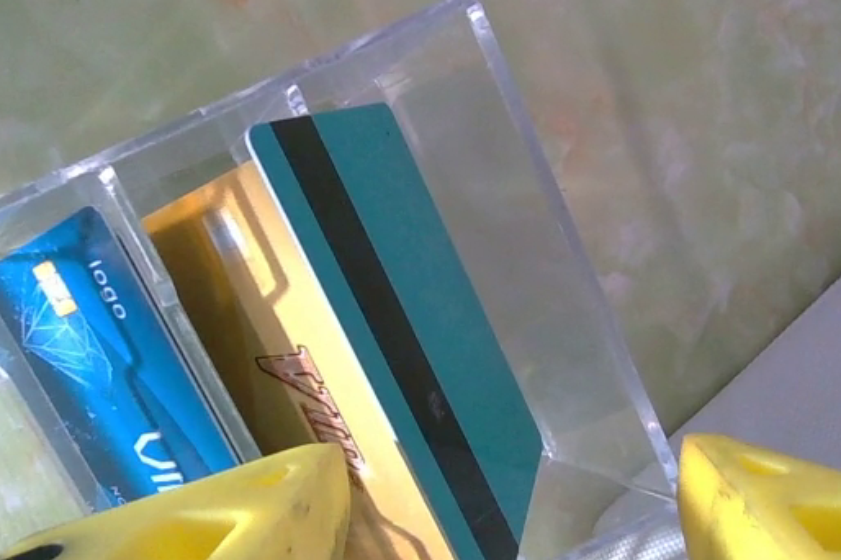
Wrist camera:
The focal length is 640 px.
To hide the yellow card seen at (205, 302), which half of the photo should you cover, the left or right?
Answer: left
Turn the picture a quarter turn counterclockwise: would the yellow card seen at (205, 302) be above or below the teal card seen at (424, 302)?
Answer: below
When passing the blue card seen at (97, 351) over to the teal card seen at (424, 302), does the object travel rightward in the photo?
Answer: yes
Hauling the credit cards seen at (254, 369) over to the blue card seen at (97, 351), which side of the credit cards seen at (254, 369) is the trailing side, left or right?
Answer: right
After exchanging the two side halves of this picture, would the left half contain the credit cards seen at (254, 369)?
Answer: no
